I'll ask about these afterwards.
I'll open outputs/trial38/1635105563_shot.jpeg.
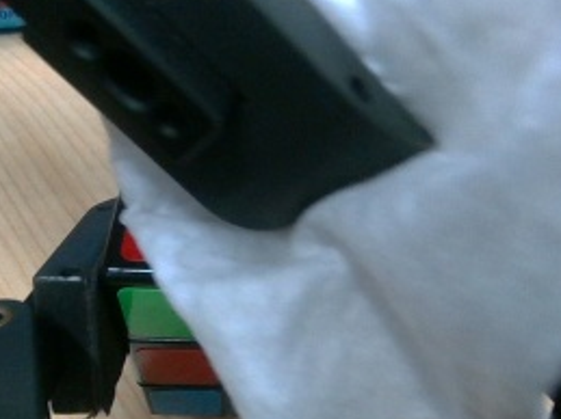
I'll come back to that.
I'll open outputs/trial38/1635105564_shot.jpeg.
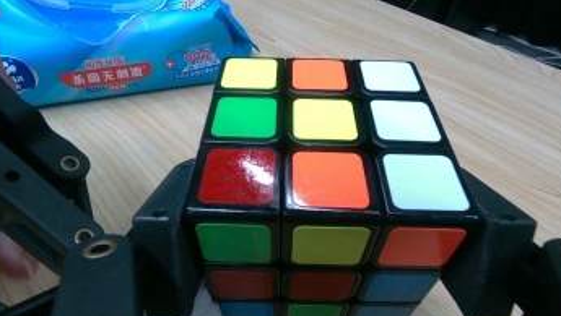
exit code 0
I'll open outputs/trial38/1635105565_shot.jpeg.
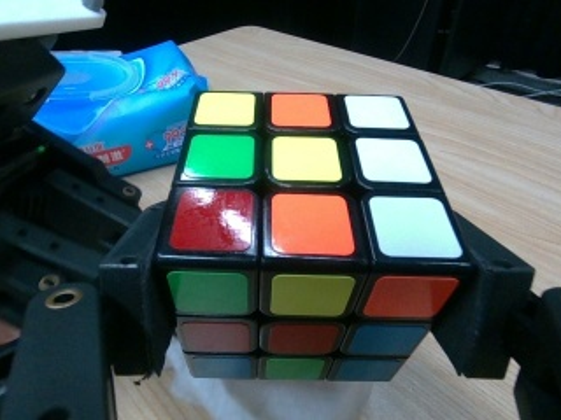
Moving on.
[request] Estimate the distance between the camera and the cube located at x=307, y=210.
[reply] about 3.1 inches
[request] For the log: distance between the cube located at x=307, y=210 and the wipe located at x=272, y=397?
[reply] about 3.6 inches
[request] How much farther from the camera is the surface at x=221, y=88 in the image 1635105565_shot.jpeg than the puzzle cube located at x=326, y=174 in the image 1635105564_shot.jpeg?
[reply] 13.6 inches
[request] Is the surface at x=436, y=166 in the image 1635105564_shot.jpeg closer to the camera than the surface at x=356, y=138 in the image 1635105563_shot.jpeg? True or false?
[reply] false
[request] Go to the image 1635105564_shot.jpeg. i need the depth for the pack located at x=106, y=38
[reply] about 9.5 inches
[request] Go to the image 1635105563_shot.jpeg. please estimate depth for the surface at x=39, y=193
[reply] about 6.6 inches
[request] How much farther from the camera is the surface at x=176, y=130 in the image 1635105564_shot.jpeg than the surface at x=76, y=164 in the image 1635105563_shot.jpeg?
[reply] 2.8 inches
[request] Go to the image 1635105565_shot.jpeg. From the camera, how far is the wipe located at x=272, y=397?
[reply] about 5.4 inches
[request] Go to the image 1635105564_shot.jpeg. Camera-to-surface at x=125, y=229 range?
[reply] about 7.4 inches
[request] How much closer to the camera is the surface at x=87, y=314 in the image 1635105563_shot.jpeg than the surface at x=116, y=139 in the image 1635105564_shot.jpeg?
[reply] 6.4 inches
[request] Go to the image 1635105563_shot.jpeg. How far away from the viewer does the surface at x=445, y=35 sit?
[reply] about 1.6 inches
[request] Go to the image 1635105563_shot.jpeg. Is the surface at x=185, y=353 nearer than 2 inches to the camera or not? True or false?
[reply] false
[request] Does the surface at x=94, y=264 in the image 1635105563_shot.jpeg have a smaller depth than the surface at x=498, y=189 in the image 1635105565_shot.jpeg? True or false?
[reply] true
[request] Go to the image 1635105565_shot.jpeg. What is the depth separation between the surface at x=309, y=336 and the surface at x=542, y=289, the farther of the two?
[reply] about 4.8 inches
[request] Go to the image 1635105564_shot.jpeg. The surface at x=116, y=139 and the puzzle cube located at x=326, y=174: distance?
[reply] about 8.0 inches
